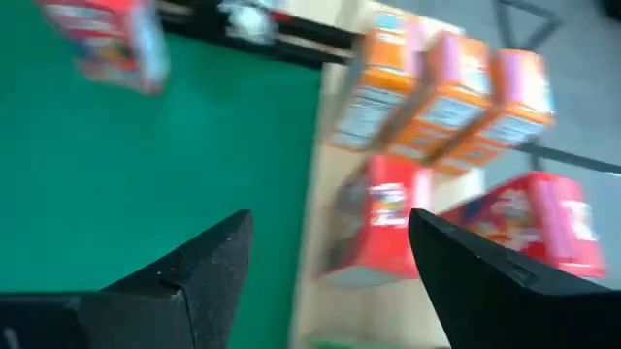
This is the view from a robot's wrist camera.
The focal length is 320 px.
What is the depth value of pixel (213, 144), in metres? 0.360 m
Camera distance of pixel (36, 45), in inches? 14.1 in
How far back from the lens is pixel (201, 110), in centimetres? 37.4 cm
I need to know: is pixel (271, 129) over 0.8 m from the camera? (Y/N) N
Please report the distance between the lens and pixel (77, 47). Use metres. 0.310 m
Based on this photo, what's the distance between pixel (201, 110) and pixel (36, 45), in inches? 7.9 in
